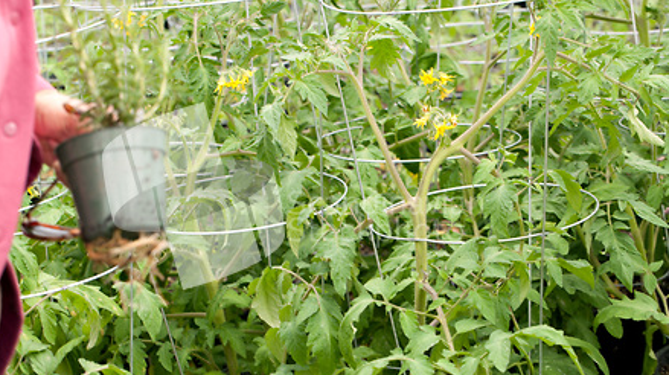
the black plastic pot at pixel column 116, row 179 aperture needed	10 centimetres.
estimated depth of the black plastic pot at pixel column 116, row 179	126 centimetres.
